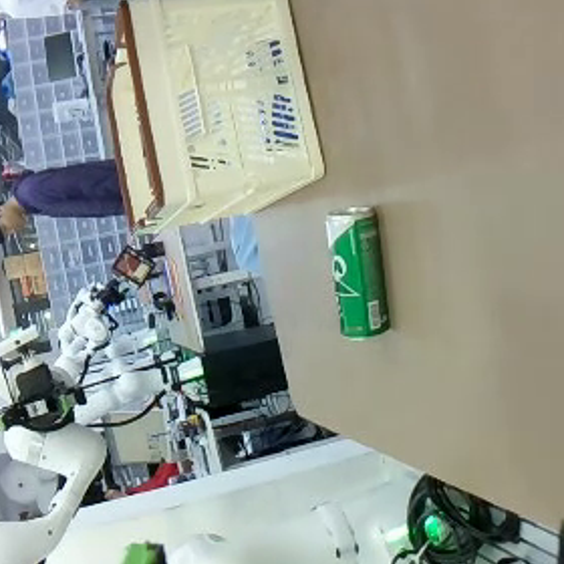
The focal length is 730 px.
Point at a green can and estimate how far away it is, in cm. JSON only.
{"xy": [351, 226], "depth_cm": 71.4}
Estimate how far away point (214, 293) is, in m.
3.818
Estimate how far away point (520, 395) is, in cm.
53.3
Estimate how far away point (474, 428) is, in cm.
61.6
